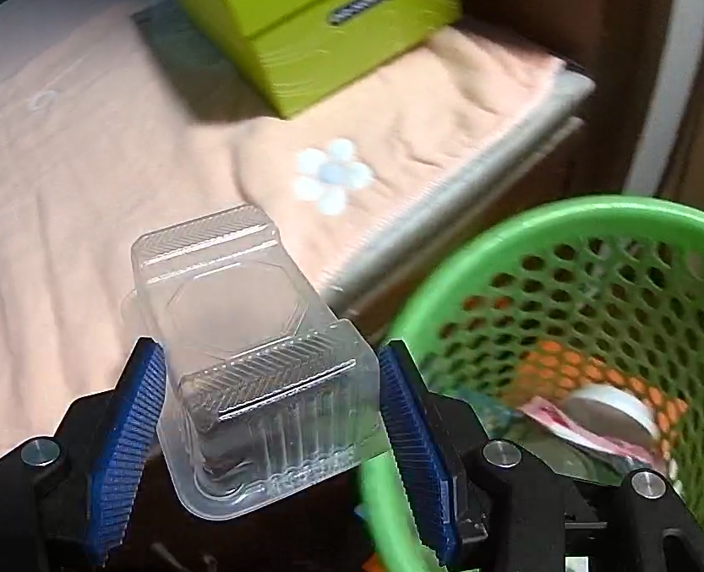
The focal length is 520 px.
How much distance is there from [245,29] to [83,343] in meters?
0.170

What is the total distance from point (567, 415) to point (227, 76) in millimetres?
361

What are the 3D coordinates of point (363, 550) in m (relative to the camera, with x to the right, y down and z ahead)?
(0.028, 0.369, 0.661)

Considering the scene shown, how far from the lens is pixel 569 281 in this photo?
1.056 feet

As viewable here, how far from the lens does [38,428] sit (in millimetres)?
193

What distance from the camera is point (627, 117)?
30.9 cm

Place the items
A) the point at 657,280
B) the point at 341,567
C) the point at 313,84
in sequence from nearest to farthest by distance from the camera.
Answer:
the point at 313,84
the point at 657,280
the point at 341,567

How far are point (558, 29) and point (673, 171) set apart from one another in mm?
507

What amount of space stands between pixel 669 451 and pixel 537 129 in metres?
0.300

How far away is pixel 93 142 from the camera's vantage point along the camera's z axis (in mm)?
302

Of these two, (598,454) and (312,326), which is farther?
(598,454)

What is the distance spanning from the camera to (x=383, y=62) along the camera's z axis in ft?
0.972

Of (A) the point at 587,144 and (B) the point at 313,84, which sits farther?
(A) the point at 587,144

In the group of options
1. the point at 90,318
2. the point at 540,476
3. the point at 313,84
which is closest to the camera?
the point at 540,476

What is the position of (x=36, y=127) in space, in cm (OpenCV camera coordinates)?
(-23.7, -11.7, 32.8)

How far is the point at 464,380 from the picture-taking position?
0.338 m

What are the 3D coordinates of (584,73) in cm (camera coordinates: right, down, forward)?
(14.7, -12.3, 27.7)

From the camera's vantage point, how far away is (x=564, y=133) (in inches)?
11.73

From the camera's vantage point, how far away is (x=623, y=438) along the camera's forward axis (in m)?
0.353

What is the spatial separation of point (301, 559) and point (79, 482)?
667 millimetres

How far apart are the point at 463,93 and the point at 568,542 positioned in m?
0.248

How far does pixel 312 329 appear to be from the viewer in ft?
0.399

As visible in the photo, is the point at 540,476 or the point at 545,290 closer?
the point at 540,476
